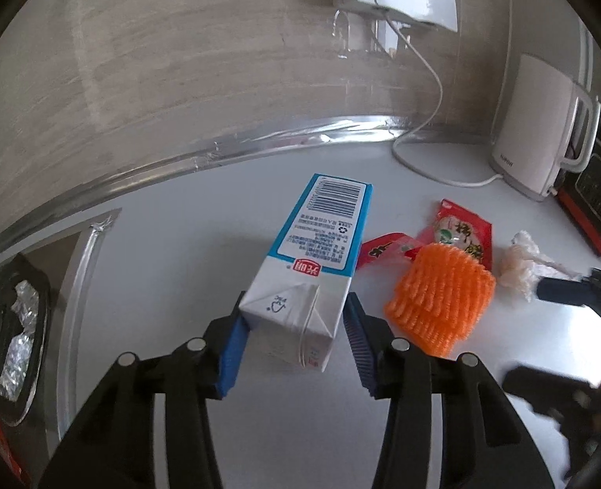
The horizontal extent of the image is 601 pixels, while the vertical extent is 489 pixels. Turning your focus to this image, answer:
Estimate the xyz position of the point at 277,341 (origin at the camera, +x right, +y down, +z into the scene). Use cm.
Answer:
(-1.0, 4.1, 9.6)

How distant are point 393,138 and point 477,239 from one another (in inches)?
9.37

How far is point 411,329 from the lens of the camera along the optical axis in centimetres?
13.3

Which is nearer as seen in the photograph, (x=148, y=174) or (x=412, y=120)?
(x=148, y=174)

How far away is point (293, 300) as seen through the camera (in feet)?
0.300

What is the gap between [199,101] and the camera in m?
0.251

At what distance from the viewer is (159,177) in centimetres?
29.1

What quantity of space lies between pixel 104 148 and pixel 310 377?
1.230 feet

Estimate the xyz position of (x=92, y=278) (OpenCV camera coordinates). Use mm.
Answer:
(-217, 36, 181)

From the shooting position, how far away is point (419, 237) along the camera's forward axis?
20.8cm

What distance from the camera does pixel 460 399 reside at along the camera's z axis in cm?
4.8

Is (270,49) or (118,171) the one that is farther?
(118,171)

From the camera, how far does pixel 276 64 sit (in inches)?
9.58

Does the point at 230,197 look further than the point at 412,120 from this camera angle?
No

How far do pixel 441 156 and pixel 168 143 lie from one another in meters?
0.422

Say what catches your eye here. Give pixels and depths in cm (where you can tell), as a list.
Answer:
- milk carton (309, 269): 9.9 cm
- white countertop (184, 262): 19.7 cm
- white kettle (544, 128)

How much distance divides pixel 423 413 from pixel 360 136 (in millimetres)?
374

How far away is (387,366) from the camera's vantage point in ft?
0.220
